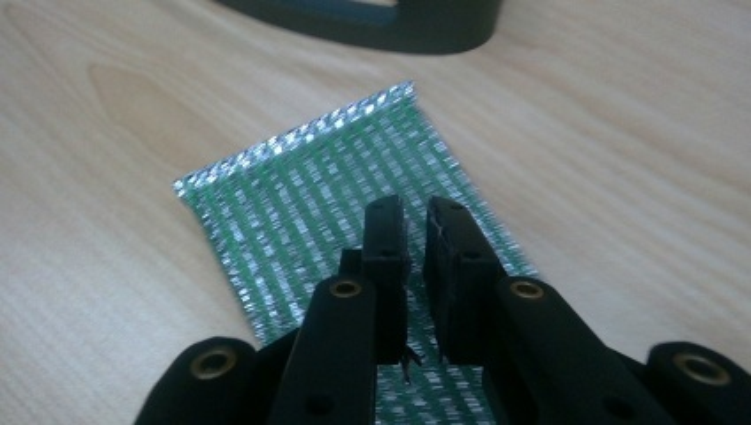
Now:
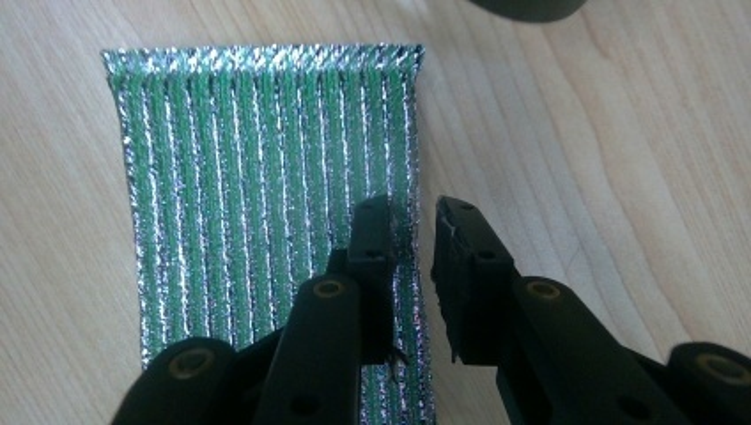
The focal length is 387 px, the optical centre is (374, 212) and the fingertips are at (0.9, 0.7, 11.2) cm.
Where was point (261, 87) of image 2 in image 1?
[308, 151]
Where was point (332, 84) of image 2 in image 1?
[360, 127]
